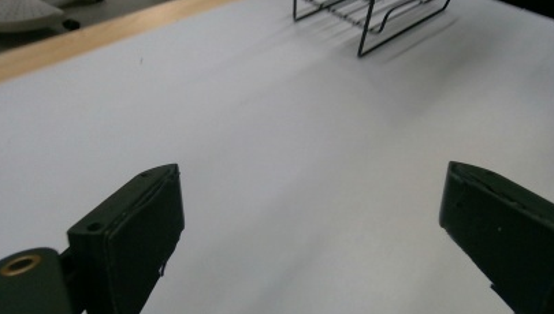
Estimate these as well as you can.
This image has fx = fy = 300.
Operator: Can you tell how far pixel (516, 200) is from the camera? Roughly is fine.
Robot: 3 in.
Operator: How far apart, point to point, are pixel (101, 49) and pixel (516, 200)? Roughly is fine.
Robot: 15 in.
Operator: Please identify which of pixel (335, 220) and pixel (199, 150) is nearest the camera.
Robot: Pixel (335, 220).
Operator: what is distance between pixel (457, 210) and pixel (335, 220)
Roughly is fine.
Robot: 5 in.
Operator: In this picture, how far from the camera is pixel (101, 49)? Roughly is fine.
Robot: 13 in.
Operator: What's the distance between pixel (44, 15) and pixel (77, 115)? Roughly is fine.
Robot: 61 in.
